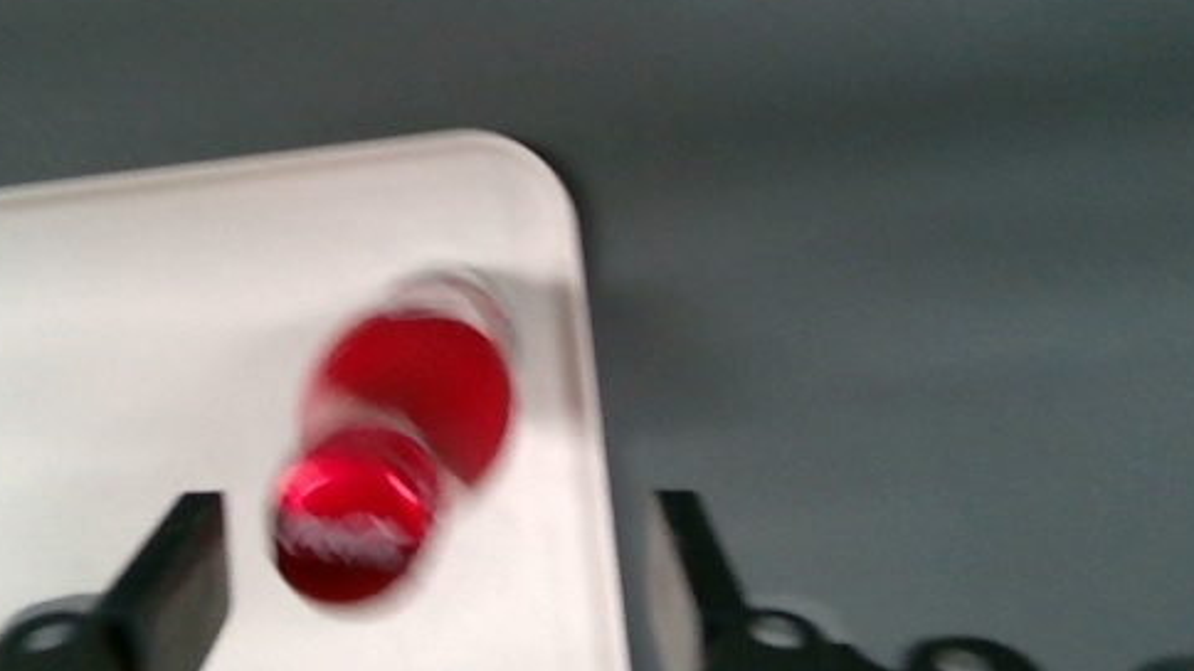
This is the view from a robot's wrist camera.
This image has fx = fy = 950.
camera range to the red cap = 0.16 m.
